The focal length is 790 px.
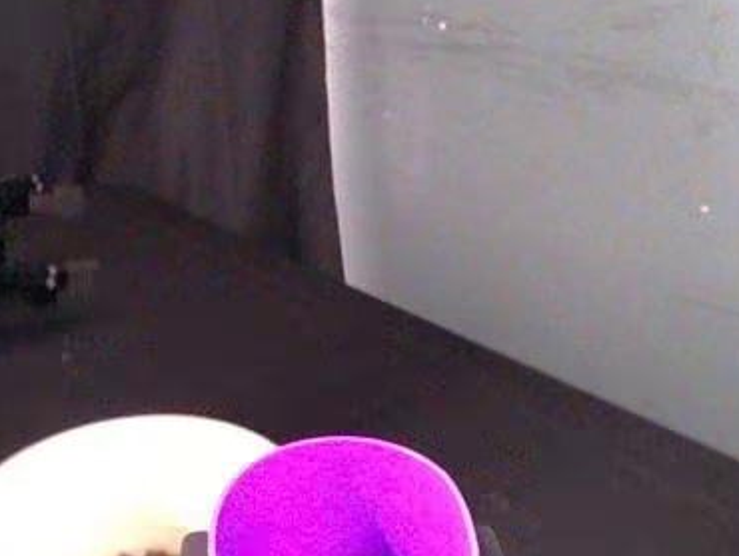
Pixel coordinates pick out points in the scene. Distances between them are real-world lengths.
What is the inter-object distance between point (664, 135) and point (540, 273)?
20.6 cm

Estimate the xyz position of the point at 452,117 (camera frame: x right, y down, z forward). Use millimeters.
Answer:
(93, -184, 913)

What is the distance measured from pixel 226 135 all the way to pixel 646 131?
19.74 inches

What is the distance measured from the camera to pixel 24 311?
0.606 m

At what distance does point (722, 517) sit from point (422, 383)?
0.185 metres

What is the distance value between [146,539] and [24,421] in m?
0.173

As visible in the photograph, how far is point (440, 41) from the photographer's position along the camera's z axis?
0.895 m

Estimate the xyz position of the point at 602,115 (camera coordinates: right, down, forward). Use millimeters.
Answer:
(221, -156, 780)

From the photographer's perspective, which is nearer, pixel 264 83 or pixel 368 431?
pixel 368 431

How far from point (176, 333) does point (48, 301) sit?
0.513ft

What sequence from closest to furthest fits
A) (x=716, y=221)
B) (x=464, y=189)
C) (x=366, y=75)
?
(x=716, y=221) < (x=464, y=189) < (x=366, y=75)

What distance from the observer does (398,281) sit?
105.8 centimetres

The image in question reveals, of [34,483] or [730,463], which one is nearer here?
[34,483]

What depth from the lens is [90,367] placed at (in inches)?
20.90

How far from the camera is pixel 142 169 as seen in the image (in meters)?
0.974

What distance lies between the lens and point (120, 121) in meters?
0.946

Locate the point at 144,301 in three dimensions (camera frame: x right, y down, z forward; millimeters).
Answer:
(-184, 19, 629)

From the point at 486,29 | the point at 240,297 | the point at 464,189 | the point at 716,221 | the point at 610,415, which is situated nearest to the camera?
the point at 610,415

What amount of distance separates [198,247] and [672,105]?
1.468ft

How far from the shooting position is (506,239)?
0.907m

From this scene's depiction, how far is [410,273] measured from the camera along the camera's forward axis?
40.80 inches

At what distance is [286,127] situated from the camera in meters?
0.961

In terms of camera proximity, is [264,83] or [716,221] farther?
[264,83]
